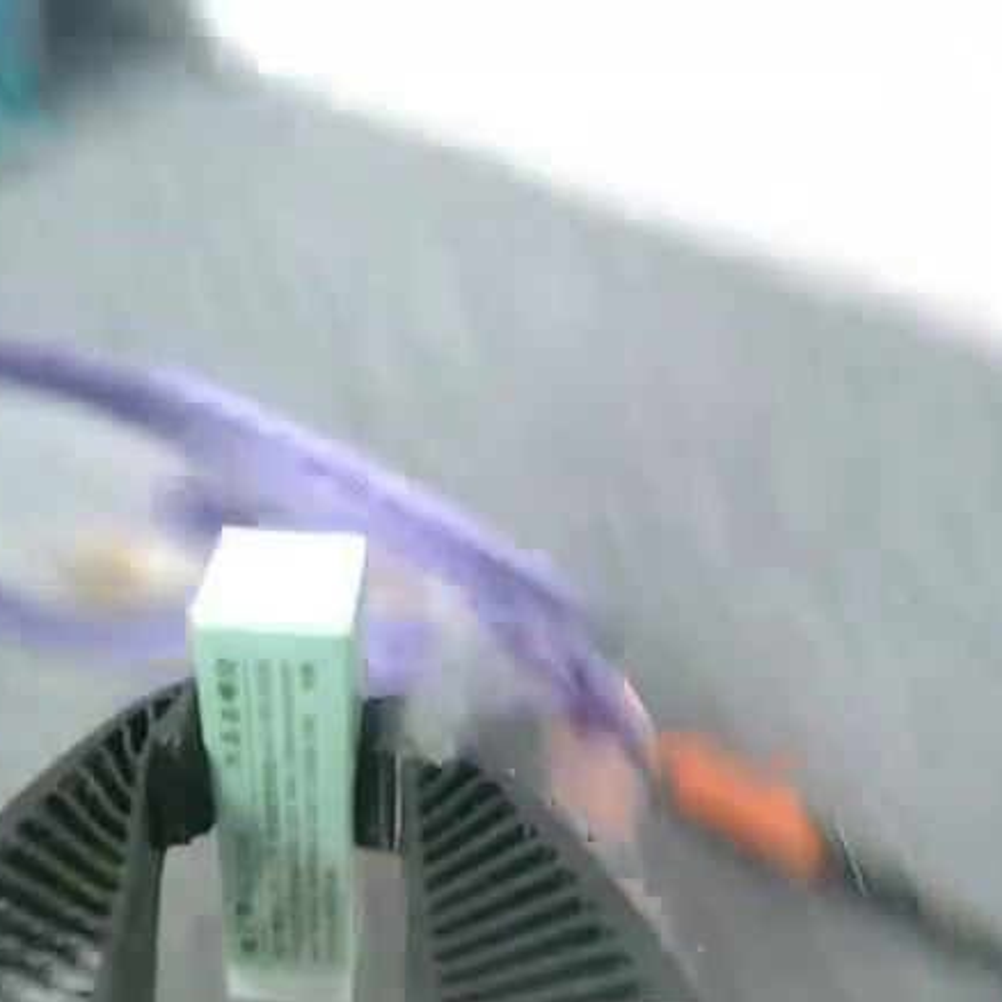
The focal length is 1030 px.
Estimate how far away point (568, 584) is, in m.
0.352
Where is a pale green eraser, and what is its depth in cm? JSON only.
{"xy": [277, 605], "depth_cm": 11.7}
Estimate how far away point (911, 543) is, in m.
0.353
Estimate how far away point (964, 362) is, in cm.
39.9
